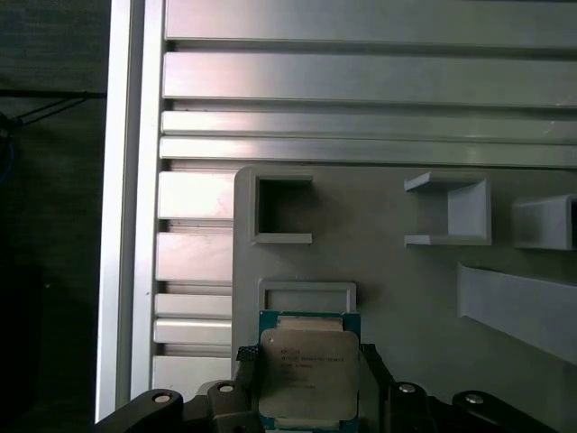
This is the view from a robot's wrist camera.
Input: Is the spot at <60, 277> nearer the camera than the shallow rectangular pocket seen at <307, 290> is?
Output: no
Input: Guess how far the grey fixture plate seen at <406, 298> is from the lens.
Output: 8.8 in
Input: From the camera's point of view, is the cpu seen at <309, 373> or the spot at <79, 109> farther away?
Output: the spot at <79, 109>
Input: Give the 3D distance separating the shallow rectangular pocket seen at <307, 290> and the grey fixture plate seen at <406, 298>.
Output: 2.5 in
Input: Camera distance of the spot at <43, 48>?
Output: 44.1 in
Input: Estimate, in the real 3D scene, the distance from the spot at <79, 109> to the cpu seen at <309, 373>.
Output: 48.1 in
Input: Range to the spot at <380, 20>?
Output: 9.3 in
